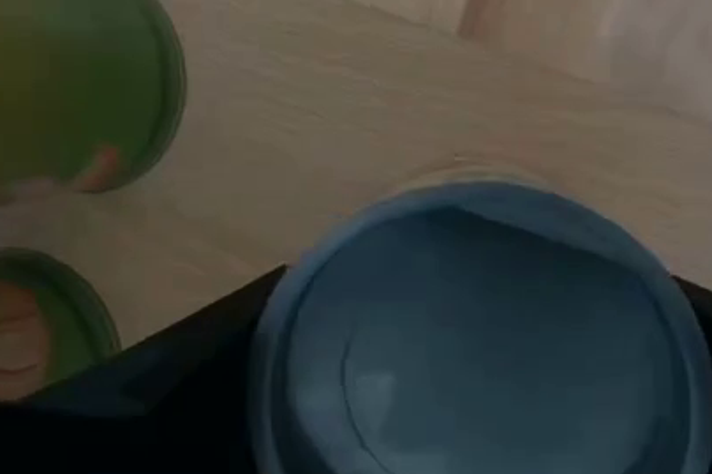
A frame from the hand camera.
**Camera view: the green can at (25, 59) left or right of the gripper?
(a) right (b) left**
(b) left

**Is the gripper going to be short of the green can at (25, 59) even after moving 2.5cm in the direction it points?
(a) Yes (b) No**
(b) No

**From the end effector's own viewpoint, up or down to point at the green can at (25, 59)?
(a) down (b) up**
(b) up

